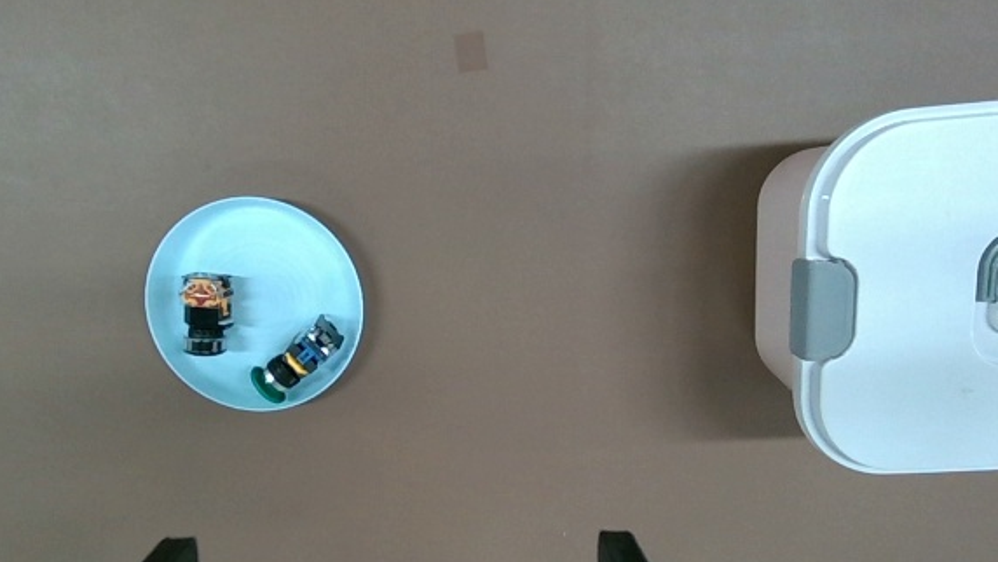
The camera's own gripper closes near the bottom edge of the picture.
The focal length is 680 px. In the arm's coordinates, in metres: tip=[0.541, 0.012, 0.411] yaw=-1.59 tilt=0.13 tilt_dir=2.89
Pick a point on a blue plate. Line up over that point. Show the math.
Blue plate: at (293, 273)
Spot straight below the gripper: (447, 263)
Gap right in the picture ≈ -0.131 m
Gap up in the picture ≈ -0.008 m
Picture right, in the arm's axes = (cos(yaw), sin(yaw)) = (cos(-1.59), sin(-1.59)) = (-0.019, -1.000)
Picture up, in the arm's axes = (-sin(yaw), cos(yaw)) = (1.000, -0.019)
Move = gap right × picture right + gap up × picture up = -0.131 × (-0.019, -1.000) + (-0.008) × (1.000, -0.019) = (-0.006, 0.131) m
Target = tip + move = (0.541, 0.012) + (-0.006, 0.131) = (0.535, 0.143) m
Distance to move = √((-0.006)² + 0.131²) = 0.131 m
Lined up before the move (within 0.02 m)? 0.131 ≥ 0.02, so no
